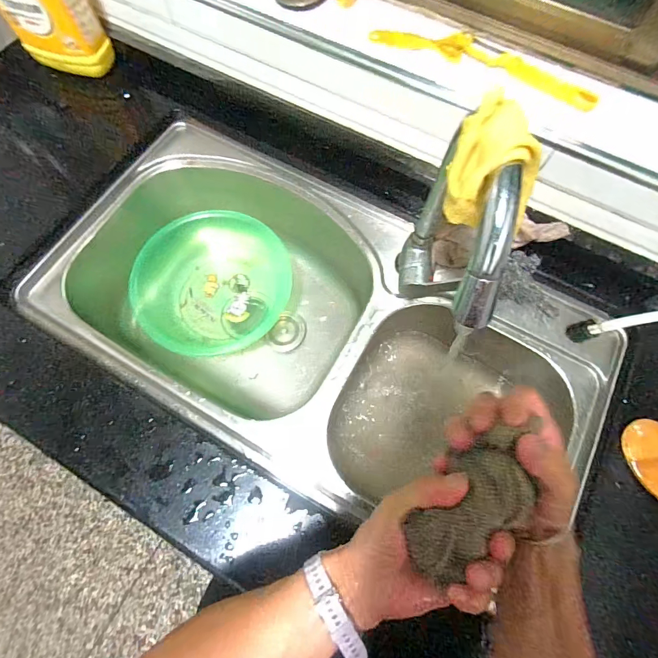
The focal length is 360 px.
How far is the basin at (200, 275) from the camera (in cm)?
74.0
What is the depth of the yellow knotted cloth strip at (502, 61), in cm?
45.6
